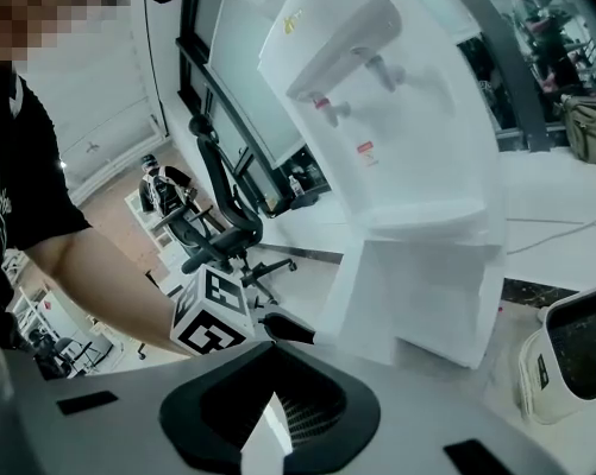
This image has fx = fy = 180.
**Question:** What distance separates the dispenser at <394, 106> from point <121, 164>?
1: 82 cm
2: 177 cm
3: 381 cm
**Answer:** 3

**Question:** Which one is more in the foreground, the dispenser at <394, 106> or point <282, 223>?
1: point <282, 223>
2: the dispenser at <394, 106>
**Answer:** 2

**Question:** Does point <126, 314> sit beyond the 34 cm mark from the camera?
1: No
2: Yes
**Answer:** 1

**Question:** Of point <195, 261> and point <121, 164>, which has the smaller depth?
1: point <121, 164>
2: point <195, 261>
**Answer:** 2

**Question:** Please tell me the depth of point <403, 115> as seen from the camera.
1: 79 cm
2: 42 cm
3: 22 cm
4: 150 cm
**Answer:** 3

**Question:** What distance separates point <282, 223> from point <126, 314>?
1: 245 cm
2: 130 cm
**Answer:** 2

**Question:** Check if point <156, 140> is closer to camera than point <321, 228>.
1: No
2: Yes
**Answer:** 1

